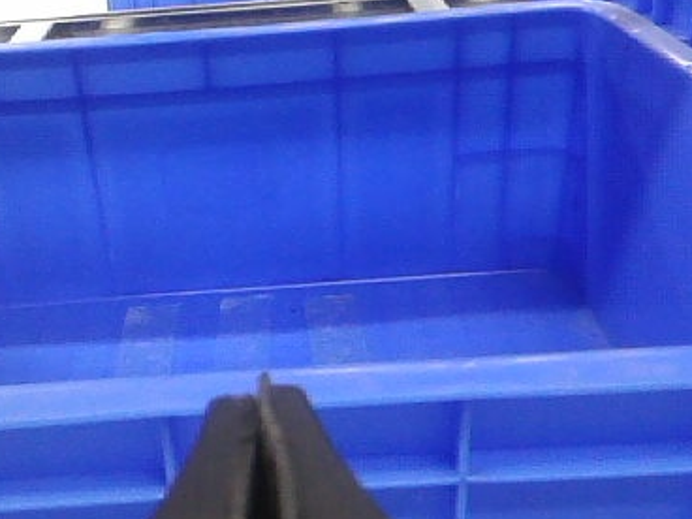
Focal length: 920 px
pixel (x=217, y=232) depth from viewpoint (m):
0.53
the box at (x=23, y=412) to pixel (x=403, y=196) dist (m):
0.35
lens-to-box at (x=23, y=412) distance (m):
0.21
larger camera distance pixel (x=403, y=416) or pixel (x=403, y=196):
pixel (x=403, y=196)
